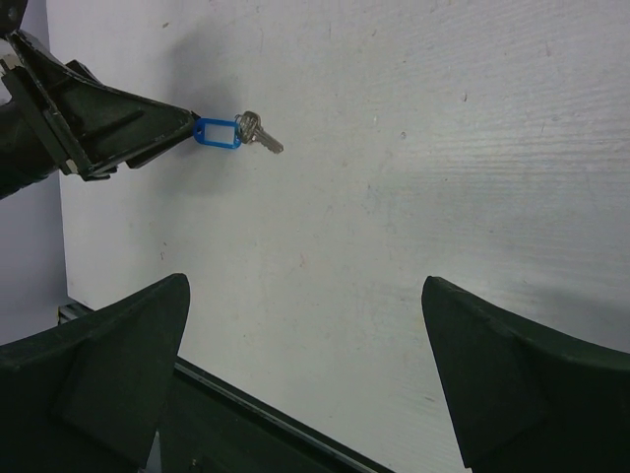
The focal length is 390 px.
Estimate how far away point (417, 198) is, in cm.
21.3
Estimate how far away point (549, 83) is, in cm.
16.6
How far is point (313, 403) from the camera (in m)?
0.280
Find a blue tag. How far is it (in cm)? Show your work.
Location: (228, 145)
Edges: (216, 146), (219, 119)
Size in pixels = √((219 - 216)² + (146 - 119)²) = 27 px
True size ≈ 2.2 cm
Distance from the camera = focal length × true size / size in pixels = 390 × 2.2 / 27 = 31.8 cm
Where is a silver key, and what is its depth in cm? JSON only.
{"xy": [250, 132], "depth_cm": 30.1}
